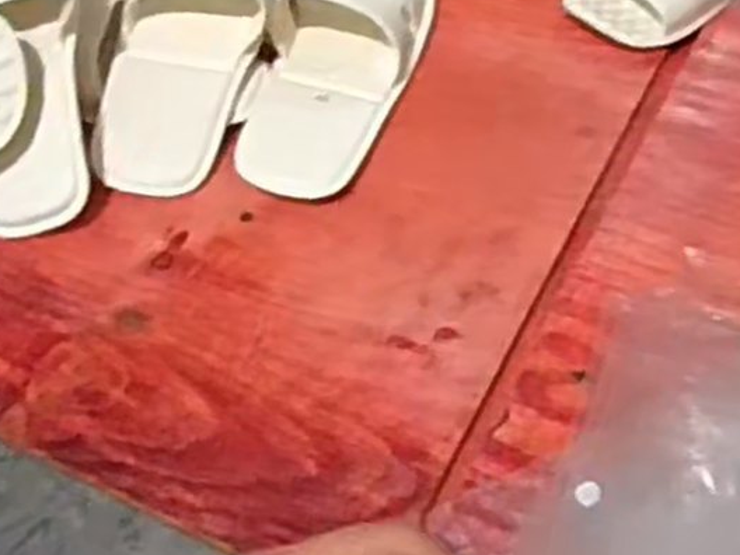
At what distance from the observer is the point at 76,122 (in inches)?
31.39

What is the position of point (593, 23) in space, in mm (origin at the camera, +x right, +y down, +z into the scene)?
(192, -217, 921)

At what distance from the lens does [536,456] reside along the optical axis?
68.2 centimetres

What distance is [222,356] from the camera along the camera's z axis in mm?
746

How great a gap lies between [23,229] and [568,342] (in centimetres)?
39.2

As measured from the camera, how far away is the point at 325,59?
2.924 feet

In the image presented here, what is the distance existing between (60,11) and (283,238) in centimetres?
23.0

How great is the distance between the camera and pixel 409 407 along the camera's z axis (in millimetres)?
713

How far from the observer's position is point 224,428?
71.6 cm

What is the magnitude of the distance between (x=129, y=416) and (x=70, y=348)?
0.071m

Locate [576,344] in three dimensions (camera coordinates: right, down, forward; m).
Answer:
(0.141, 0.044, 0.740)

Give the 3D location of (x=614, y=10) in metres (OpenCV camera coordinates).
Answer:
(0.209, -0.227, 0.915)

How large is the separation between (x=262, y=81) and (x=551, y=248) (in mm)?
269

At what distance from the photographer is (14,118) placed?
0.790 metres

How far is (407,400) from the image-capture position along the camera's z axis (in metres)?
0.715

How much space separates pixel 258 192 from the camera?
818 mm

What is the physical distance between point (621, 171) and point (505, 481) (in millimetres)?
277

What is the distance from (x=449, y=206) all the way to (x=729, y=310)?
8.54 inches
